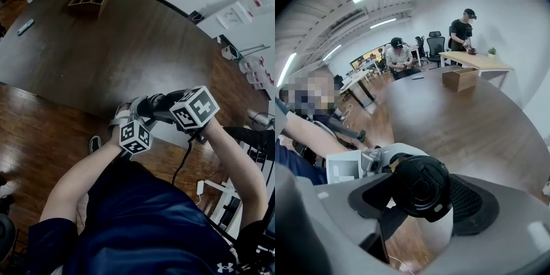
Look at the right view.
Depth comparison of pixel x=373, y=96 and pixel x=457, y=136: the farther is pixel x=373, y=96.
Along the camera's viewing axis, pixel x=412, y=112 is 41 cm out.
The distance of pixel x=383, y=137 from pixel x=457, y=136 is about 122 cm.
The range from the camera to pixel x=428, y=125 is 35 cm.
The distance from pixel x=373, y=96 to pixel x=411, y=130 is 236 cm.
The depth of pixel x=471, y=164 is 23 cm.
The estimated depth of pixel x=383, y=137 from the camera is 132 cm.
